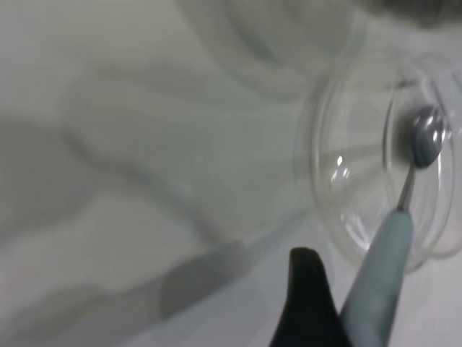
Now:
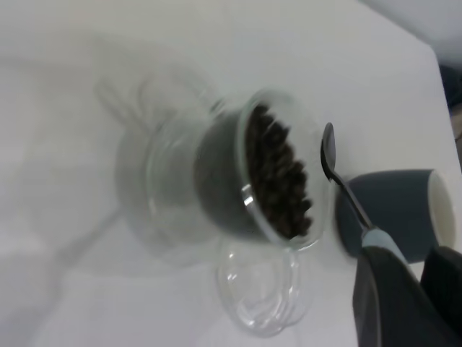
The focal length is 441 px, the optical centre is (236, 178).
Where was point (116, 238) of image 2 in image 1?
[156, 14]
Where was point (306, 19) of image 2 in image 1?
out of view
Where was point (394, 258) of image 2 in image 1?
on the gripper
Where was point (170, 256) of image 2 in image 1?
[257, 71]
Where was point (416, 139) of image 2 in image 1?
out of view
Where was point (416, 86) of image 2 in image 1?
out of view
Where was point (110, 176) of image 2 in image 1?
out of view
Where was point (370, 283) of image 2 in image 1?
on the gripper
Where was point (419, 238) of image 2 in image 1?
out of view
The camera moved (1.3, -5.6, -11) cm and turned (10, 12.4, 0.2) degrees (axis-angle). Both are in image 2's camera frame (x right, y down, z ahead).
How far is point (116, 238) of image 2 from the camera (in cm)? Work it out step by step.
Same point in image 1: (156, 14)
Lens distortion: small
Without the rotation = (156, 14) rotated by (-10, -12.4, -0.2) degrees = (58, 90)
Shift in y = 90 - 238 = -148 px
Pixels from centre = 90 - 178 = -88 px
Depth = (focal length × move down - pixels from centre × move ahead) / shift = (441 × (-5.6) - (-88) × (-11)) / (-148) = (-2469.6 - 968) / (-148) = -3437.6 / (-148) = 23.2 cm
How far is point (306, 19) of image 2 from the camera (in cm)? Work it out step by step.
Same point in image 1: out of view, so can't triangulate
Depth by eye ≈ 46.6 cm
